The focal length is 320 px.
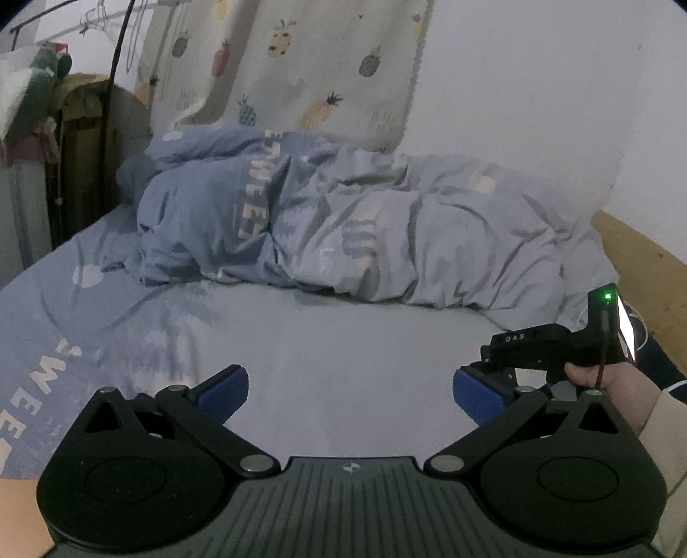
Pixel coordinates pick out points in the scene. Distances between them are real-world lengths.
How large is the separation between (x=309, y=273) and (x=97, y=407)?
1.959ft

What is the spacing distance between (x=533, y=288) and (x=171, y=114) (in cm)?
142.0

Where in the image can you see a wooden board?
(644, 266)

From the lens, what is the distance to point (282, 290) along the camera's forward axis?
2.223 ft

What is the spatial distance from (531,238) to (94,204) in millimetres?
1580

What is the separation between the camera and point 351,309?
684 mm

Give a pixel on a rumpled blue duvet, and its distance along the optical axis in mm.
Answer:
(344, 223), 715 mm

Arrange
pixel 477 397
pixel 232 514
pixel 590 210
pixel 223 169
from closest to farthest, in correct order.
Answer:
1. pixel 232 514
2. pixel 477 397
3. pixel 223 169
4. pixel 590 210

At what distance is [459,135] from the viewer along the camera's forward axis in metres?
1.065

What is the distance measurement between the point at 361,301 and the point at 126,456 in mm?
675

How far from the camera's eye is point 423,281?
773 millimetres

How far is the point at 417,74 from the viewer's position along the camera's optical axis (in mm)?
964

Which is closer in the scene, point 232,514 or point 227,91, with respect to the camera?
point 232,514

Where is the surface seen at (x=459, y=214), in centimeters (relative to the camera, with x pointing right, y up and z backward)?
(28.9, 22.5, -84.4)

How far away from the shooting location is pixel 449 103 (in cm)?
100.8

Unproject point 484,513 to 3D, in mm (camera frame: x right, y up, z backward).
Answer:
(23, -39, -44)

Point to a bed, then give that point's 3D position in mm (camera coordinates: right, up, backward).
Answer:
(344,344), at (-22, -90, -581)

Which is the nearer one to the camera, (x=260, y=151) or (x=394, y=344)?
(x=394, y=344)

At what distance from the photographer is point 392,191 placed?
2.850ft

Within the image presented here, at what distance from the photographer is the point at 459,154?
1.095 m

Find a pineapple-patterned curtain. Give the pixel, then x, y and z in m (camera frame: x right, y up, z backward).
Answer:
(292, 65), at (-0.235, 0.848, -0.942)
